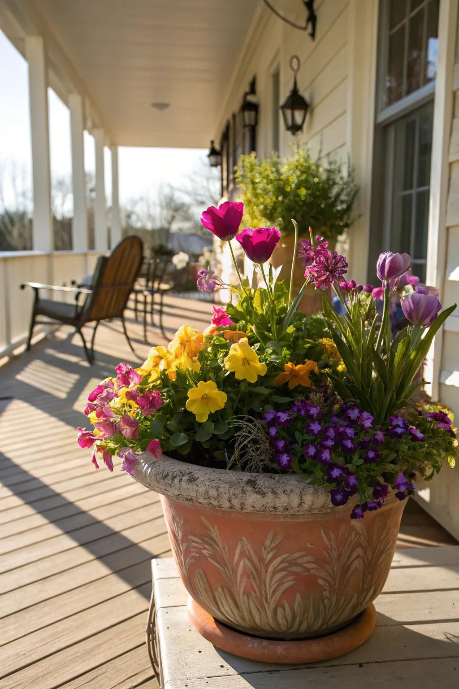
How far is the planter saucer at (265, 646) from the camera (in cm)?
105.5
